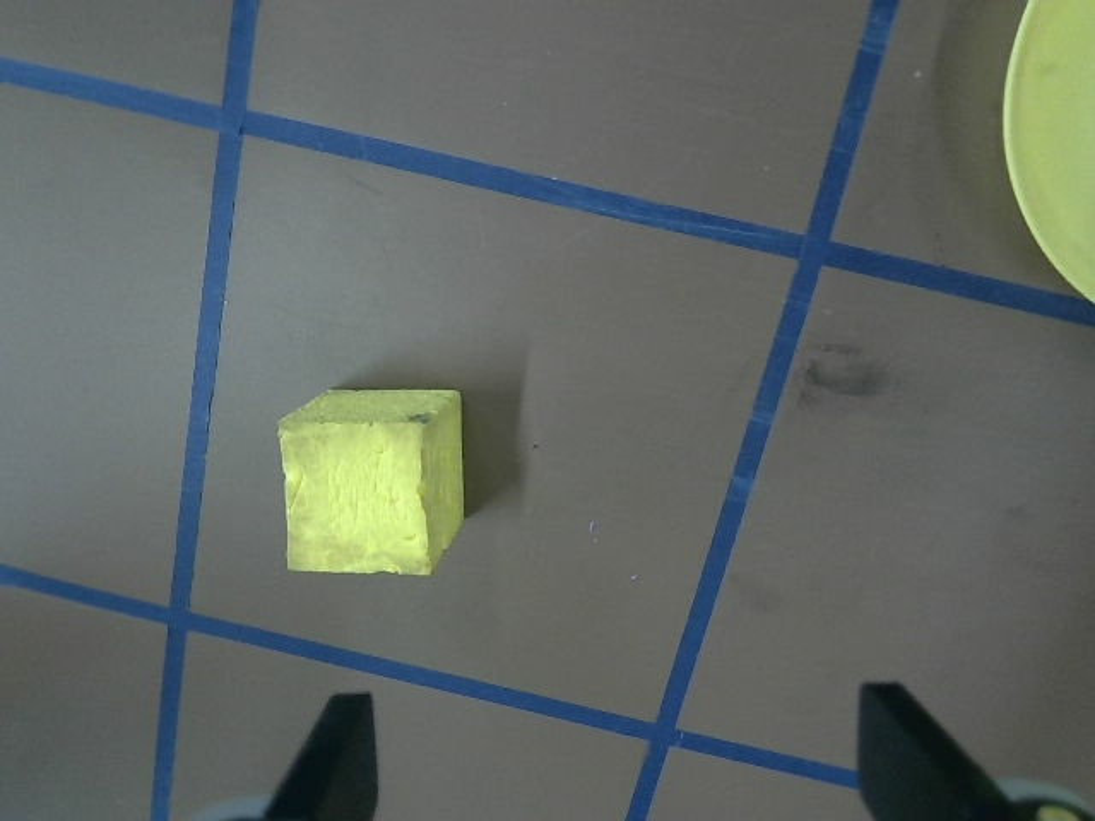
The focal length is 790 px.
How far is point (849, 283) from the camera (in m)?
0.302
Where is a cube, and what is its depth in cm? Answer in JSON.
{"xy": [370, 457], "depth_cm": 27.9}
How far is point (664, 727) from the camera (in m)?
0.370
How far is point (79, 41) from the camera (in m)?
0.301
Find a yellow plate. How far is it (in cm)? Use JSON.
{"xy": [1051, 72], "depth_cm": 27.6}
